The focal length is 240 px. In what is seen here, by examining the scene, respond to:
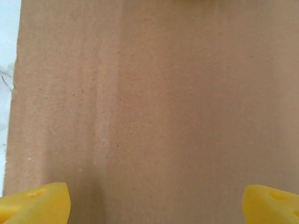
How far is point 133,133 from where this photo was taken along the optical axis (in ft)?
0.409

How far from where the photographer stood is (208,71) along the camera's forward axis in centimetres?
14.0

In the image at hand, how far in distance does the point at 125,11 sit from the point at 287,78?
117 mm

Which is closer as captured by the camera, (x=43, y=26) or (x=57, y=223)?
(x=57, y=223)

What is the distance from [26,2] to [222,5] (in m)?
0.112

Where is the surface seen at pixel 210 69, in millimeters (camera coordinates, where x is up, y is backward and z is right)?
(26, -141, 37)

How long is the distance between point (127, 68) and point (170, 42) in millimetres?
30

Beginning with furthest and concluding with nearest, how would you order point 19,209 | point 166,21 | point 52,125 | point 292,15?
point 292,15
point 166,21
point 52,125
point 19,209

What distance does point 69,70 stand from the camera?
11.7 cm

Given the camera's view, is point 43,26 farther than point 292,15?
No

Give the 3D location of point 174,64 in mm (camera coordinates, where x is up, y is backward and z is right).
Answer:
(27, -134, 14)

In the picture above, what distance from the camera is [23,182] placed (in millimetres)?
109

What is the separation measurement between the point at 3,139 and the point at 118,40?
95 mm

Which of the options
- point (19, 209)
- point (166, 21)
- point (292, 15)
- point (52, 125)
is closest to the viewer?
point (19, 209)

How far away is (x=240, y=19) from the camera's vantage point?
5.86 inches

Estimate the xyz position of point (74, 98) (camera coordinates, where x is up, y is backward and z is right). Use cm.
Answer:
(0.7, -11.7, -3.7)

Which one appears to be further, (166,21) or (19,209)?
(166,21)

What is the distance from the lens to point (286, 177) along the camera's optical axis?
0.502ft

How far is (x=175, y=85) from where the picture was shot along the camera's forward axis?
133mm

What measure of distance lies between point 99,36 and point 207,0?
7.2cm

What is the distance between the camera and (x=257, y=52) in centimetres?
15.1

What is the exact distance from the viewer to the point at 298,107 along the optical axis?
0.160 metres

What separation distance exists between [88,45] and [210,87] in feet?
0.241
